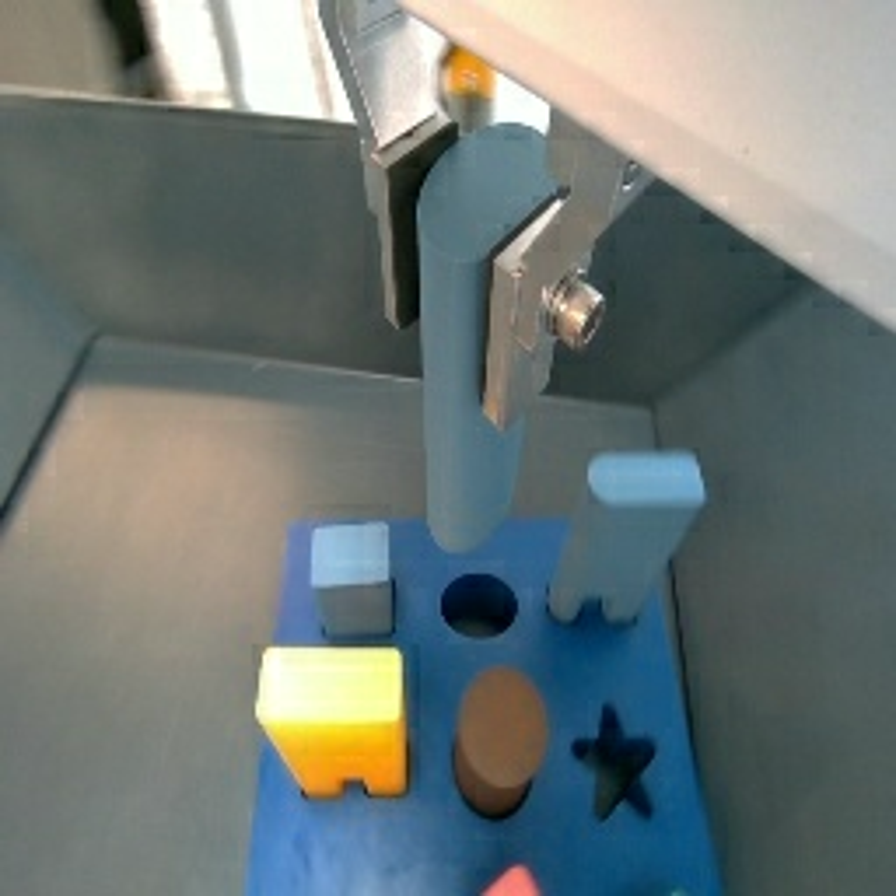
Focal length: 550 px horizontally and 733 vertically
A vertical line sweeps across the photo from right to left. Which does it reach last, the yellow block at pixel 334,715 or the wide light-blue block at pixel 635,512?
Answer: the yellow block
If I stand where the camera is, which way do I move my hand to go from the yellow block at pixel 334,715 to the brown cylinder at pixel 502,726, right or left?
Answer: right
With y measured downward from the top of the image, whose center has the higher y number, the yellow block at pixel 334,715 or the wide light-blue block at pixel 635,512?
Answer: the yellow block
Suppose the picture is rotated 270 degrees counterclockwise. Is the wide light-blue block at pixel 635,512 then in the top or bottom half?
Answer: bottom
